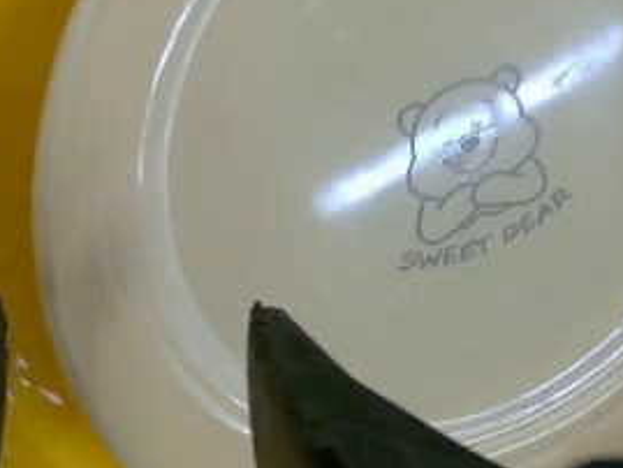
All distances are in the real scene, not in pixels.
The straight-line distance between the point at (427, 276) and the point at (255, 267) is four centimetres.
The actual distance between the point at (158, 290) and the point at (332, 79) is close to six centimetres.
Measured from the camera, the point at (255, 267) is twenty centimetres away.
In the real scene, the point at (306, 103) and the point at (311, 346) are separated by eight centimetres, point to point.
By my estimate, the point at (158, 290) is nineteen centimetres from the camera.
